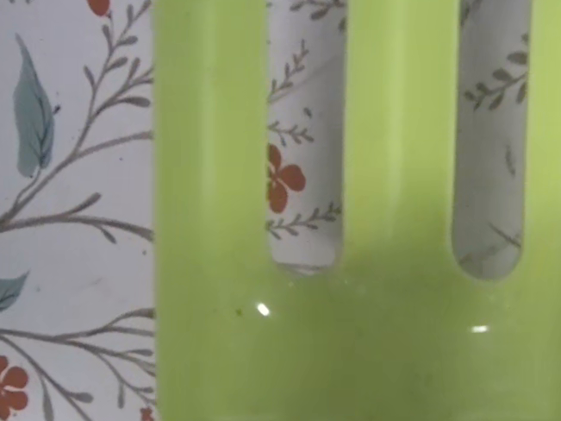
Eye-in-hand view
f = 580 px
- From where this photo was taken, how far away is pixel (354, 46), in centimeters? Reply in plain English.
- 9.1 centimetres, roughly.
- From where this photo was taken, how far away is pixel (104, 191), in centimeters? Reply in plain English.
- 15.7 centimetres, roughly.
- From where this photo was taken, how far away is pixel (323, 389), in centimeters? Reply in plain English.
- 8.3 centimetres, roughly.
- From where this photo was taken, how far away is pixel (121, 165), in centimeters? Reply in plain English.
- 15.6 centimetres, roughly.
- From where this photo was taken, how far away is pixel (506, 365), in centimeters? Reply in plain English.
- 8.0 centimetres, roughly.
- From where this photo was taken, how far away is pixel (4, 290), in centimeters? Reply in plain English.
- 16.6 centimetres, roughly.
